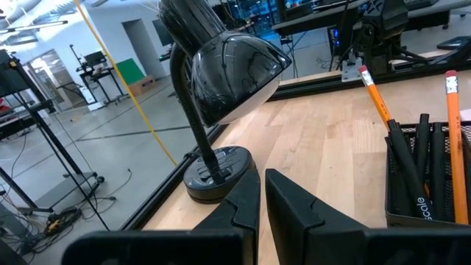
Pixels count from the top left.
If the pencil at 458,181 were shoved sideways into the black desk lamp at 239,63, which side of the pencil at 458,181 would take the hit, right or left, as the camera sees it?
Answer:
left
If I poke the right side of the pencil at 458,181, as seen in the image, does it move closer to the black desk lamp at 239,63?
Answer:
yes
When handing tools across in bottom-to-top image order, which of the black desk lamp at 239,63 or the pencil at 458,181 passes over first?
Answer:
the pencil
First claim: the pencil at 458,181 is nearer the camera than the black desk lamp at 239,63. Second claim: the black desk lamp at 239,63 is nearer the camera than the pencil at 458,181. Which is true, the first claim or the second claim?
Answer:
the first claim
